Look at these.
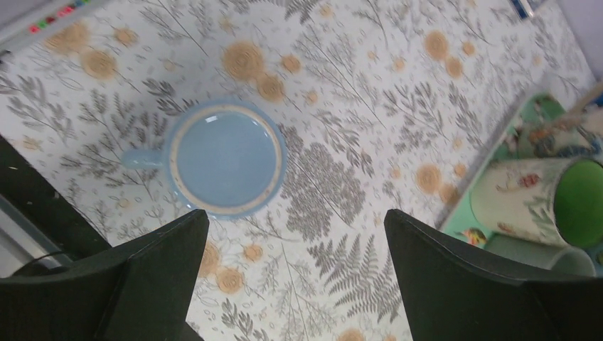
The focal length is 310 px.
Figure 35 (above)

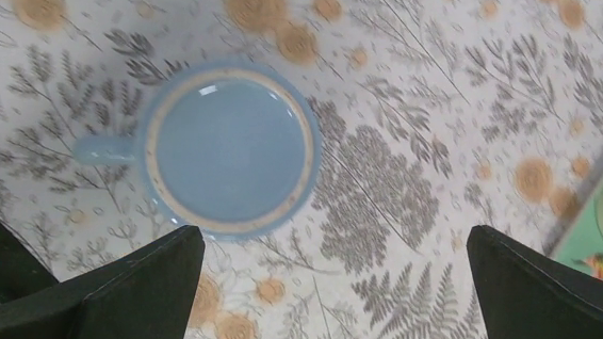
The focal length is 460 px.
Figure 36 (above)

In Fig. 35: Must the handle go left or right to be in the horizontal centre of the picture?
right

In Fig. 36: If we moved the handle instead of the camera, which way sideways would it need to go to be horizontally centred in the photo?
right

